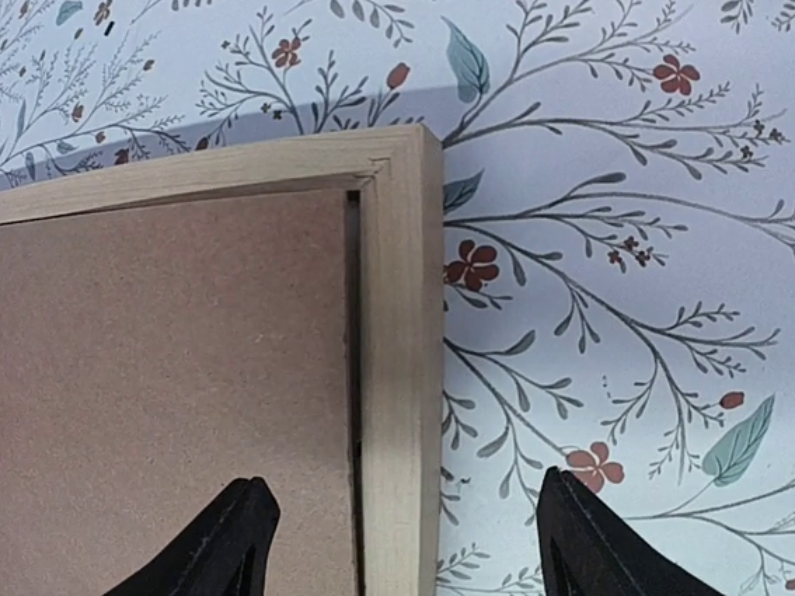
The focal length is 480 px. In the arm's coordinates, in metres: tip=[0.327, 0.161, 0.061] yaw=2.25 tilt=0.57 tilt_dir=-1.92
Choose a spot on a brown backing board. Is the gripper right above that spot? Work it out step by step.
Brown backing board: at (145, 356)
Spot straight below the gripper: (455, 427)
Offset right in the image ≈ -0.108 m
Offset up in the image ≈ 0.020 m
Image right, in the arm's axes = (cos(yaw), sin(yaw)) = (cos(2.25), sin(2.25)) = (-0.628, 0.778)
Image up, in the arm's axes = (-sin(yaw), cos(yaw)) = (-0.778, -0.628)
Move = offset right × image right + offset up × image up = -0.108 × (-0.628, 0.778) + 0.020 × (-0.778, -0.628) = (0.052, -0.097) m
New position = tip + move = (0.327, 0.161) + (0.052, -0.097) = (0.379, 0.064) m
Distance to move = √(0.052² + (-0.097)²) = 0.110 m
Lined up (within 0.02 m)? 0.110 ≥ 0.02, so no
